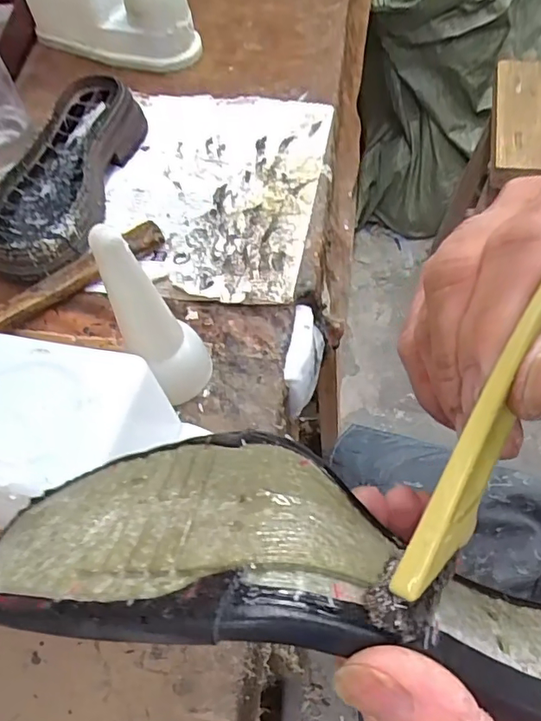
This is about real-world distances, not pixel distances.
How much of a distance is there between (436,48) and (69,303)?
1049 millimetres

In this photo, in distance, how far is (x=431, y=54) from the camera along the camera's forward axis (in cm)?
124.4

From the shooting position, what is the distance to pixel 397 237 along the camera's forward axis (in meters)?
1.530

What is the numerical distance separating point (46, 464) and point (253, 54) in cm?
62.1

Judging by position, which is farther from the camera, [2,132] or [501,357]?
[2,132]

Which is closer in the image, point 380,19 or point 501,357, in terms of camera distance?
point 501,357

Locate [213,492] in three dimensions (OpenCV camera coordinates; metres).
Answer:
(-0.015, 0.039, 0.142)

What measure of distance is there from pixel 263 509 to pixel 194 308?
385mm

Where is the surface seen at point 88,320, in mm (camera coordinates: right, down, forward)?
(-158, -22, 510)

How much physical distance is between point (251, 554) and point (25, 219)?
0.530 metres

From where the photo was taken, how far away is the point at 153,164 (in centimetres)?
63.4

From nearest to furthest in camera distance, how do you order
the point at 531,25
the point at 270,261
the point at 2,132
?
the point at 270,261 → the point at 2,132 → the point at 531,25

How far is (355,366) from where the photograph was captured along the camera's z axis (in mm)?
1305

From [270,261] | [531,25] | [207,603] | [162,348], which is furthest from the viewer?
[531,25]

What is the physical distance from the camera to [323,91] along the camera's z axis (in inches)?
27.27

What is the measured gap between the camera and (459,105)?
1.364 m

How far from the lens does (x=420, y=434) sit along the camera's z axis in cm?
119.2

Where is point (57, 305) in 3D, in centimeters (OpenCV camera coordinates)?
(-18.5, -3.4, 51.6)

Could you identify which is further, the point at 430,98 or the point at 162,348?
the point at 430,98

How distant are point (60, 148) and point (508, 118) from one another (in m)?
0.769

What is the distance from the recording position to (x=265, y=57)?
74.1 cm

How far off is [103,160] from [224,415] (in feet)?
1.036

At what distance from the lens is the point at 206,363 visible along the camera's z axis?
17.97 inches
